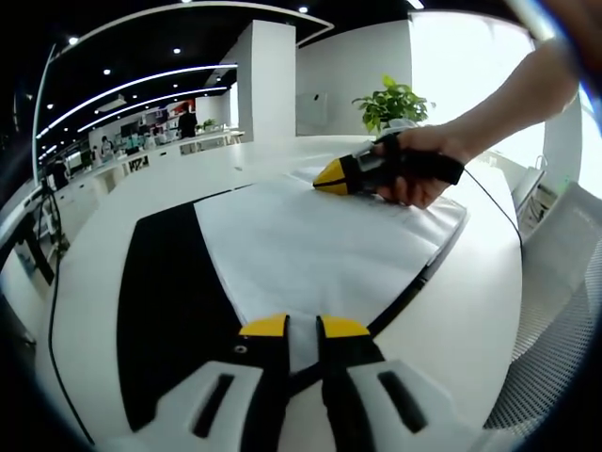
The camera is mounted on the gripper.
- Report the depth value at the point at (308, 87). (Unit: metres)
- 3.096 m
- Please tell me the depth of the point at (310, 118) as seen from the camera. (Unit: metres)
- 3.188 m
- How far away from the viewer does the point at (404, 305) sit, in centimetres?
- 12.8 cm
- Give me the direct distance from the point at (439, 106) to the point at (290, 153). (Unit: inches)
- 89.3 in
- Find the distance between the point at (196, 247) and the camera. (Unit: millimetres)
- 194 mm
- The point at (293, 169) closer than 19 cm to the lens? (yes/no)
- no
